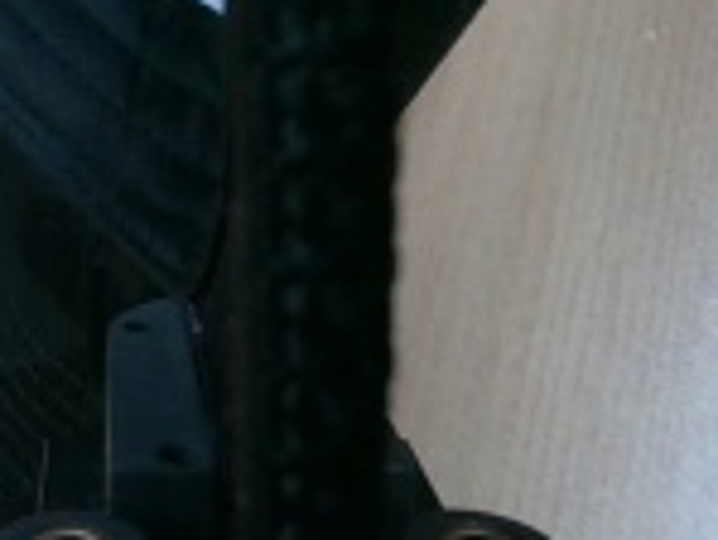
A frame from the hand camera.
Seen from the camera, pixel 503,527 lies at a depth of 0.079 m.
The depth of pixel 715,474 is 0.175 m.
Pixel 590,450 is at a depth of 0.177 m.
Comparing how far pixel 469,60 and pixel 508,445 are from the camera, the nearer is pixel 508,445.
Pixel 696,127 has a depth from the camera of 0.206 m.
